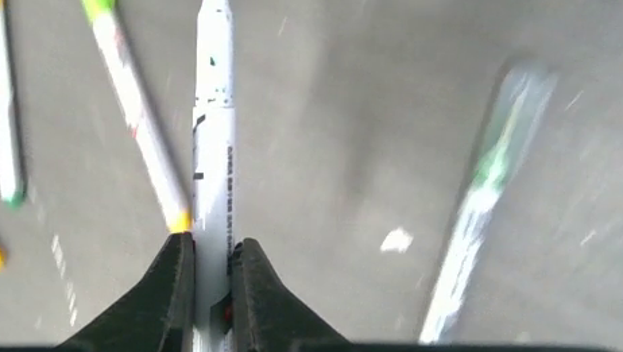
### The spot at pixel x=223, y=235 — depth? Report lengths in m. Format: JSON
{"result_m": 0.132}

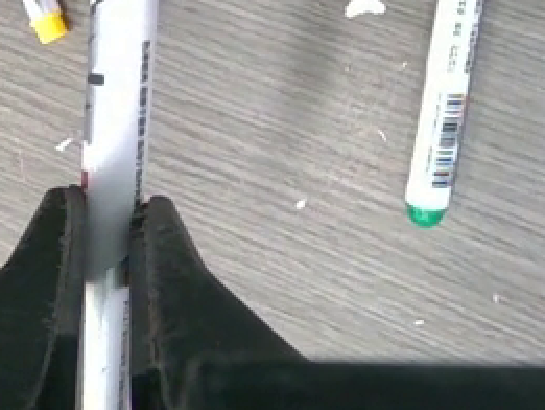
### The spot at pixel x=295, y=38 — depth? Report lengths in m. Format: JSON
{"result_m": 0.261}

